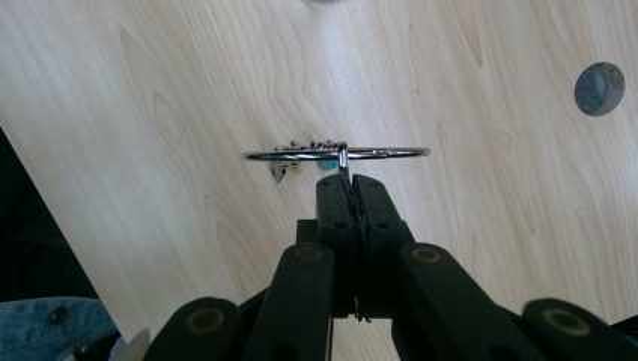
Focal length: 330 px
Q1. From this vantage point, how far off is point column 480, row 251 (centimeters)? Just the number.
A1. 32.9

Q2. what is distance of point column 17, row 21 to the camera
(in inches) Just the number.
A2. 10.3

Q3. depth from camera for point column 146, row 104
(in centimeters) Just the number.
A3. 27.9

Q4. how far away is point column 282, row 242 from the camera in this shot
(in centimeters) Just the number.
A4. 31.0

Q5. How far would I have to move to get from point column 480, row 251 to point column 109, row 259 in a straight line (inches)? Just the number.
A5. 14.1

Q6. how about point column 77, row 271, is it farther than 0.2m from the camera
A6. Yes.

